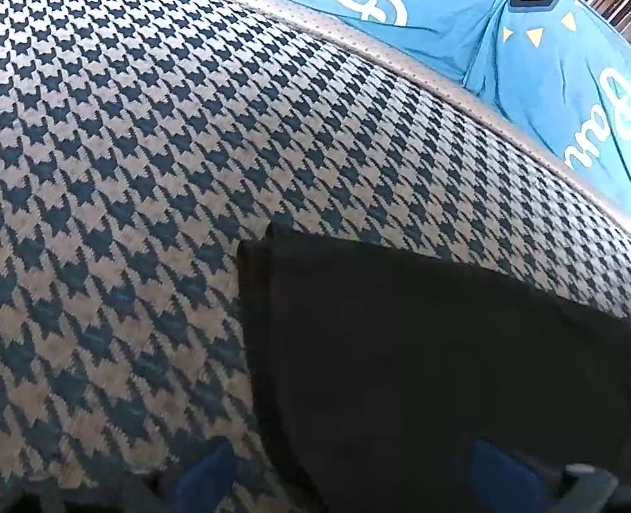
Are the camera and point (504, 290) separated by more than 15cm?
yes

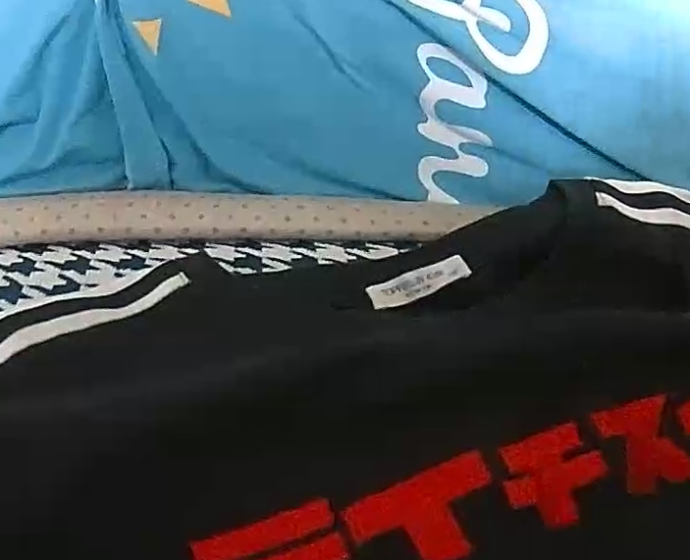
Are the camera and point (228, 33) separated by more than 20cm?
yes

